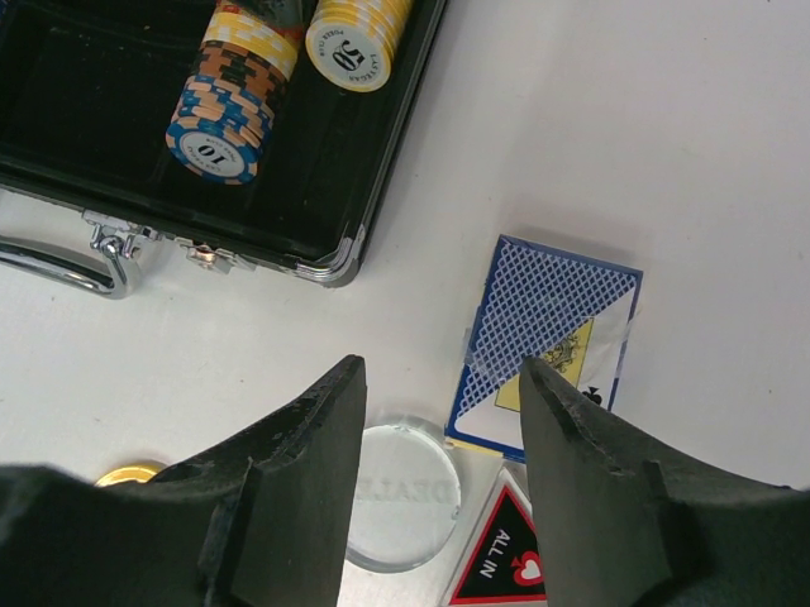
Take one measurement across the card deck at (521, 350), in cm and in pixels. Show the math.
True size ≈ 6.5 cm
Edges: (468, 337), (619, 376)
Apparent size = √((619 - 468)² + (376 - 337)²) = 156 px
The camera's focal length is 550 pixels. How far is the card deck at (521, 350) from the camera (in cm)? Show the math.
Depth = focal length × true size / apparent size = 550 × 6.5 / 156 = 22.9 cm
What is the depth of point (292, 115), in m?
0.25
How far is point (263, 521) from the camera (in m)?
0.06
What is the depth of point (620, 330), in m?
0.23
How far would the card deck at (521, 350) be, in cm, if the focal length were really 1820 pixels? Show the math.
Depth = focal length × true size / apparent size = 1820 × 6.5 / 156 = 75.8 cm
